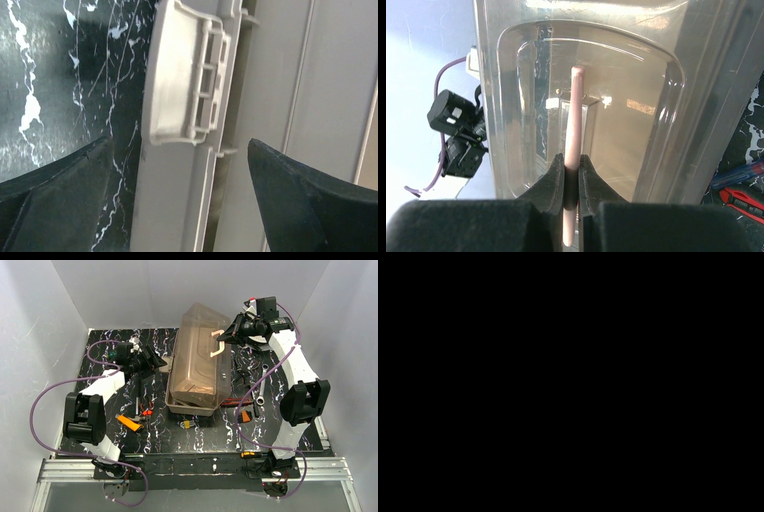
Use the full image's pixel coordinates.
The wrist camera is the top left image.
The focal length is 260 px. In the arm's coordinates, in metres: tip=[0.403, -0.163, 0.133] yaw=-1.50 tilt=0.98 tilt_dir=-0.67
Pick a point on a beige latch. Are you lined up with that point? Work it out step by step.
Beige latch: pixel (183, 76)
Where the gripper would land if it went straight down: (163, 137)
Offset right in the picture ≈ 0.016 m
Offset up in the picture ≈ 0.037 m
Picture right, in the arm's axes = (cos(yaw), sin(yaw)) = (cos(-1.50), sin(-1.50)) = (0.071, -0.997)
Picture up, in the arm's axes = (-sin(yaw), cos(yaw)) = (0.997, 0.071)
Move = offset right · picture right + offset up · picture up = 0.016 · (0.071, -0.997) + 0.037 · (0.997, 0.071) = (0.038, -0.013) m
New position = tip + move = (0.403, -0.163) + (0.038, -0.013) = (0.441, -0.176) m
Length of the move = √(0.038² + (-0.013)²) = 0.040 m
Lined up (within 0.02 m)? 0.040 ≥ 0.02, so no
